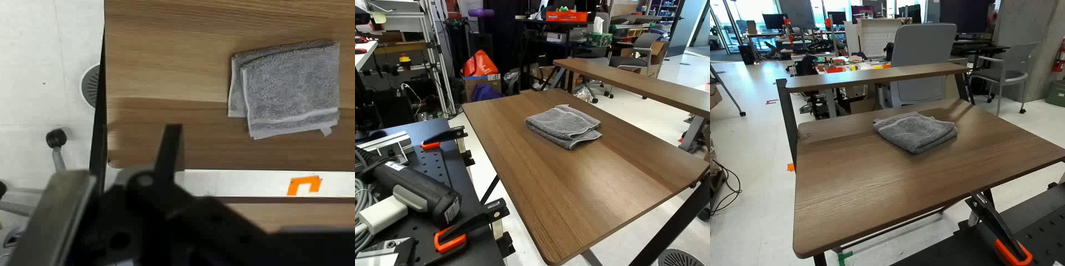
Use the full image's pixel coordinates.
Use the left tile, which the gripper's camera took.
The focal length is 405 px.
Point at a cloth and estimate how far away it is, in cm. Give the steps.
Location: (292, 85)
Endpoints: (229, 93), (339, 87)
Apparent span = sqrt((339 - 229)^2 + (93 - 87)^2) = 110 px
True span: about 19.8 cm
Depth = focal length * true span / apparent span = 405 * 19.8 / 110 = 72.9 cm
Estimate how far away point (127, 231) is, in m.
0.104
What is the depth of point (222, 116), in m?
0.749
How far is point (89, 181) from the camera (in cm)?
11.1
